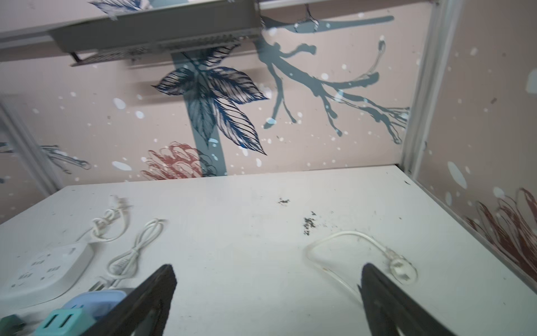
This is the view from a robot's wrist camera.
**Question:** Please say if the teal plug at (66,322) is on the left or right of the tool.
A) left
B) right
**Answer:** A) left

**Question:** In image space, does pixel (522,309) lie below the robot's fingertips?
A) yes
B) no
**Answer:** A) yes

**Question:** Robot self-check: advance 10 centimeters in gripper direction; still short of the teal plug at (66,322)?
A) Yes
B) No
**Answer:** B) No

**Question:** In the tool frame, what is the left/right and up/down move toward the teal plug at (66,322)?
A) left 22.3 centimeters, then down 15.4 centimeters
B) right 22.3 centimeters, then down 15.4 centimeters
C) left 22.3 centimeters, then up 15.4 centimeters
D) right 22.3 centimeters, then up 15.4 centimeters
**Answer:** A) left 22.3 centimeters, then down 15.4 centimeters

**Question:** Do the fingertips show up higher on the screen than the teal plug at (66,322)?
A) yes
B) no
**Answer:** A) yes

